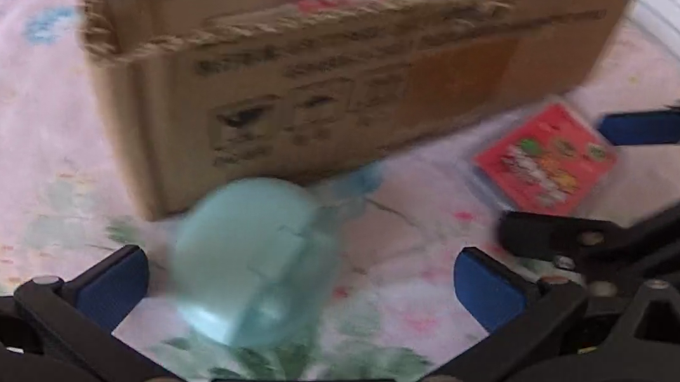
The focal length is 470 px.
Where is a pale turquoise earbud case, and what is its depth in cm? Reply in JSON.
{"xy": [256, 252], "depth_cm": 13.7}
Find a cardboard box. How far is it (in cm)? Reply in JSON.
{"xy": [316, 94], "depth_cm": 14.5}
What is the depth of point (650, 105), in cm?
25.2
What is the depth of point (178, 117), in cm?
12.6
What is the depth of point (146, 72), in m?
0.11
